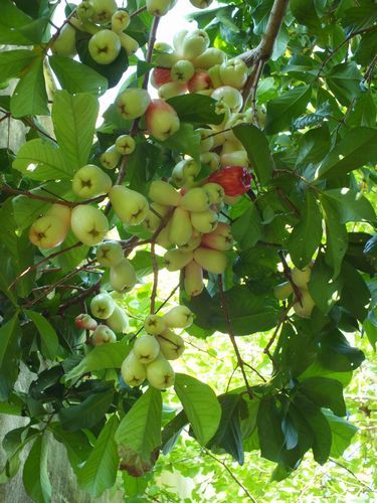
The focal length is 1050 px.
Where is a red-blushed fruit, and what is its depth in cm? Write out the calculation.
Location: (232, 179)
Edges: (209, 176), (250, 182)
Size in pixels = sqrt((250 - 209)**2 + (182 - 176)**2) = 41 px
True size ~ 5.0 cm
Depth = focal length * true size / size in pixels = 1050 * 5.0 / 41 = 128.0 cm
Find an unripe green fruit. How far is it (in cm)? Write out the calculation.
Location: (88, 224)
Edges: (77, 206), (100, 241)
Size in pixels = sqrt((100 - 77)**2 + (241 - 206)**2) = 42 px
True size ~ 4.5 cm
Depth = focal length * true size / size in pixels = 1050 * 4.5 / 42 = 112.5 cm
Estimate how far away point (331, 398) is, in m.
1.432
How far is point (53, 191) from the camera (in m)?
1.210
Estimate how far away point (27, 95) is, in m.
1.271
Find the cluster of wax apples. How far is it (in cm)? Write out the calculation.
Location: (157, 349)
Edges: (136, 385), (182, 306)
Size in pixels = sqrt((182 - 136)**2 + (385 - 306)**2) = 91 px
True size ~ 10.6 cm
Depth = focal length * true size / size in pixels = 1050 * 10.6 / 91 = 122.3 cm
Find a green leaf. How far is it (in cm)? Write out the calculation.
Location: (334, 235)
Edges: (329, 197), (337, 277)
Size in pixels = sqrt((337 - 329)**2 + (277 - 197)**2) = 80 px
True size ~ 9.6 cm
Depth = focal length * true size / size in pixels = 1050 * 9.6 / 80 = 126.0 cm
